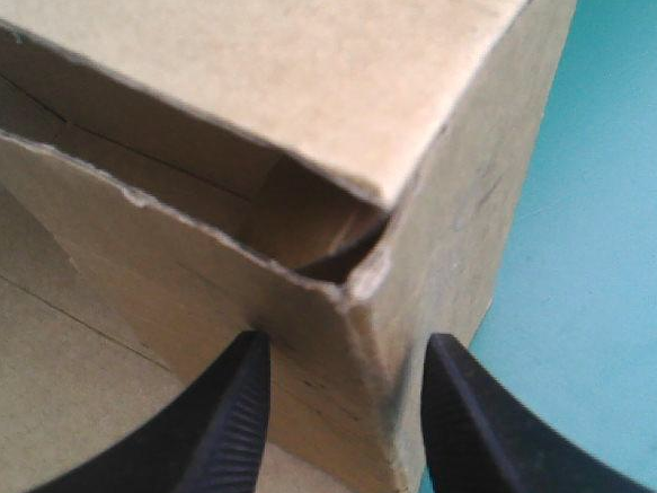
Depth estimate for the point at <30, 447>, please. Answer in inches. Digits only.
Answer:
10.5
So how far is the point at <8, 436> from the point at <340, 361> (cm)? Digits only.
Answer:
23.2
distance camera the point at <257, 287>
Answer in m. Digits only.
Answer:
0.099
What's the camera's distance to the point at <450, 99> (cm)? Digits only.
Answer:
7.8
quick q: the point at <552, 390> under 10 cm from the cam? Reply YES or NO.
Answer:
NO
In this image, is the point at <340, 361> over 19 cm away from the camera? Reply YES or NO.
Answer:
NO
